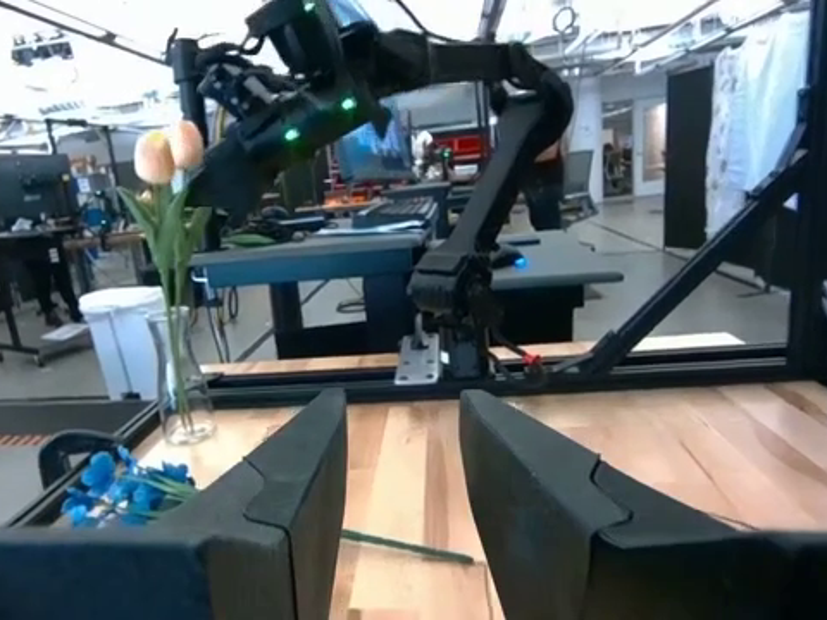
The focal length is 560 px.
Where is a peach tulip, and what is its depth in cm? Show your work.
Location: (152, 157)
Endpoints: (154, 131), (154, 183)
Span in pixels = 183 - 131 = 52 px
Actual span ≈ 4.4 cm
Depth = focal length · actual span / span in pixels = 560 · 4.4 / 52 = 47.4 cm
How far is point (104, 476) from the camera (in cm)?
43.9
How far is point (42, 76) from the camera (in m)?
4.514
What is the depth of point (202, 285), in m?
1.098
